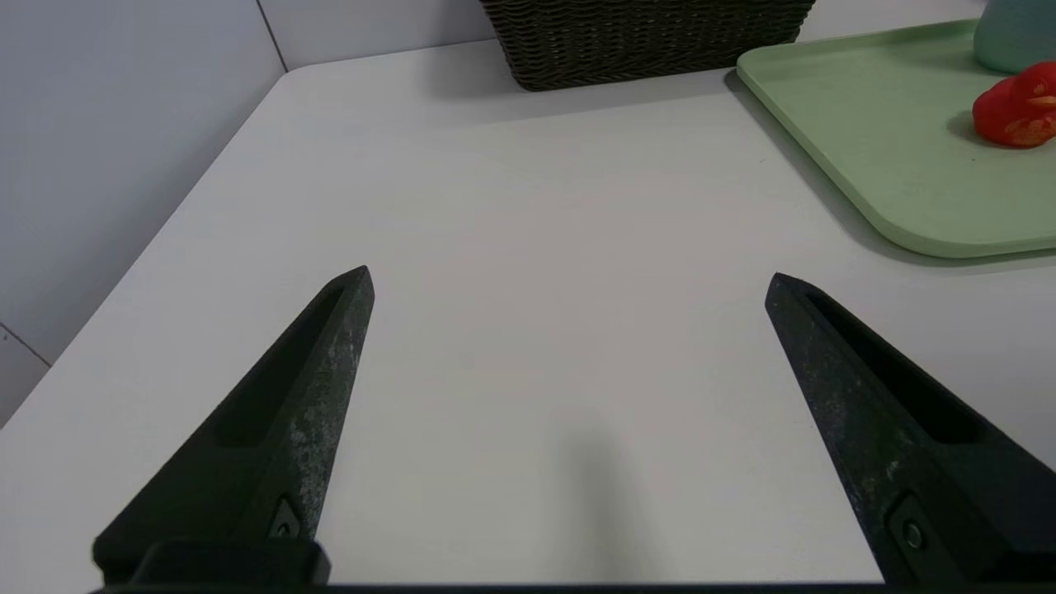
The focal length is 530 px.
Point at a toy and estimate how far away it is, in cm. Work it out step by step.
Location: (1013, 110)
Opposite edges: (1014, 77), (1014, 146)
Size in the image = 146 - 77 = 69 px
Physical size: about 3.8 cm
Depth = focal length * physical size / size in the image = 530 * 3.8 / 69 = 29.2 cm
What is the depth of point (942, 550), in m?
0.07
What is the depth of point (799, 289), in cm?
11.4
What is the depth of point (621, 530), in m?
0.17
